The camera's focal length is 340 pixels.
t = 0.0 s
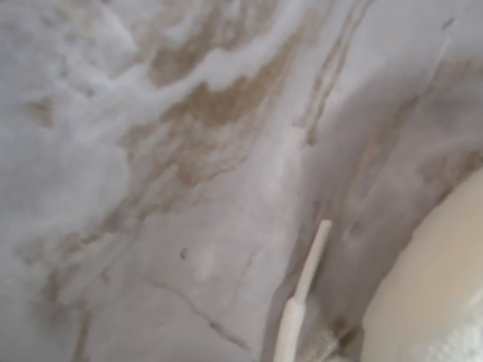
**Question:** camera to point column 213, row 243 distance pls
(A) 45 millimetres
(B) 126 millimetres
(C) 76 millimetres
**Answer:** (C)

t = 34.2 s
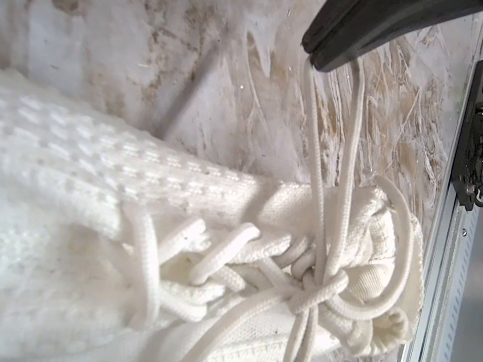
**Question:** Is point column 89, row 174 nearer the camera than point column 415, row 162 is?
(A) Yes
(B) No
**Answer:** (A)

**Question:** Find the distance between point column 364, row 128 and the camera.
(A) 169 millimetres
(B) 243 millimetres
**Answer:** (B)

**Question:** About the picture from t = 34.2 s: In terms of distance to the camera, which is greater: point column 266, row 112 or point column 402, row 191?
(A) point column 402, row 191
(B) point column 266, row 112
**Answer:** (A)

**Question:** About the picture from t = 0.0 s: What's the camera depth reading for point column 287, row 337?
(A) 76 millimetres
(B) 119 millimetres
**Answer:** (A)

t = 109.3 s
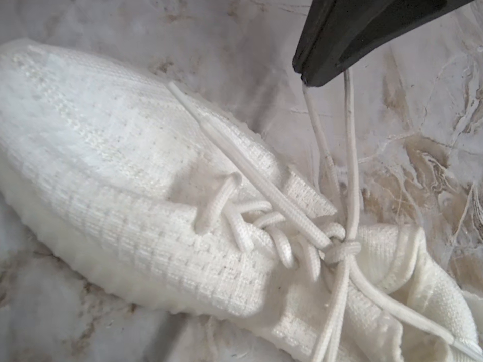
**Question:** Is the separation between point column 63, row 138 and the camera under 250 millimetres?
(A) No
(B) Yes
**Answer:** (B)

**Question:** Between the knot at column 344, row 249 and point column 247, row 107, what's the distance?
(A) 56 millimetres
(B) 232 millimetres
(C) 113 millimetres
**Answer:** (C)

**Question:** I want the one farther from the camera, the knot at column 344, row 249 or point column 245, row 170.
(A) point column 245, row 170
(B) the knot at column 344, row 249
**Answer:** (A)

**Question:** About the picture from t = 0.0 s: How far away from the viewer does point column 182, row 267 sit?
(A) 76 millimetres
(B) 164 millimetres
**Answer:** (A)

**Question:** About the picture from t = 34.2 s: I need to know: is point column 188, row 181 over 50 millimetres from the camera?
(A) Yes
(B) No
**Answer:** (A)

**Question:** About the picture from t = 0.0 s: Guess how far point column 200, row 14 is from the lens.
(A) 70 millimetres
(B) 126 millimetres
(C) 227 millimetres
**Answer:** (A)

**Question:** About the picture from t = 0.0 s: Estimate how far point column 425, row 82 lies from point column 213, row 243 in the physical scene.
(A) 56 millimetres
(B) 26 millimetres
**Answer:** (A)

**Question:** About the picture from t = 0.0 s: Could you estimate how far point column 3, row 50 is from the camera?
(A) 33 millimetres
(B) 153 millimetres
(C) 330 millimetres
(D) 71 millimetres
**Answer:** (D)

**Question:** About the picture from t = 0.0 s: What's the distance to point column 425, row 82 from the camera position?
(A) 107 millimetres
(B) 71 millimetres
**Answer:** (B)

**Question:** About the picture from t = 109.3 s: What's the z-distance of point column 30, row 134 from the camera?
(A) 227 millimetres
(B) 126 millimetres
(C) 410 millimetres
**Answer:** (B)

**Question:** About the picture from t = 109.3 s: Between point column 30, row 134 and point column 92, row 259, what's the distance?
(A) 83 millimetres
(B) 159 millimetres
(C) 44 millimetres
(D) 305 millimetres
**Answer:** (C)

